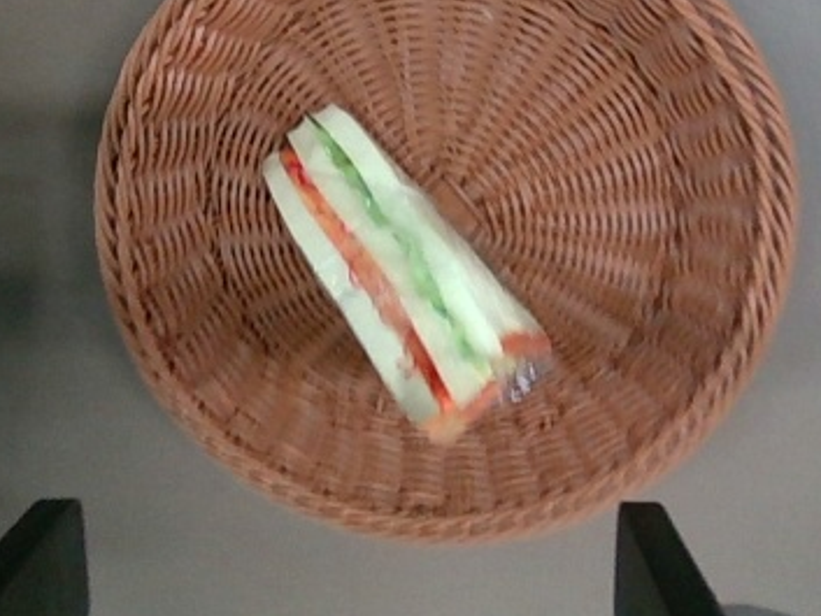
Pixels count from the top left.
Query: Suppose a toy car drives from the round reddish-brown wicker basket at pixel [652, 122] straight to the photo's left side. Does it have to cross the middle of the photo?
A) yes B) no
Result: A)
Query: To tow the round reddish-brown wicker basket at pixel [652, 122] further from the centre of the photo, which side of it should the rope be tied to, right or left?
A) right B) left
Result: A)
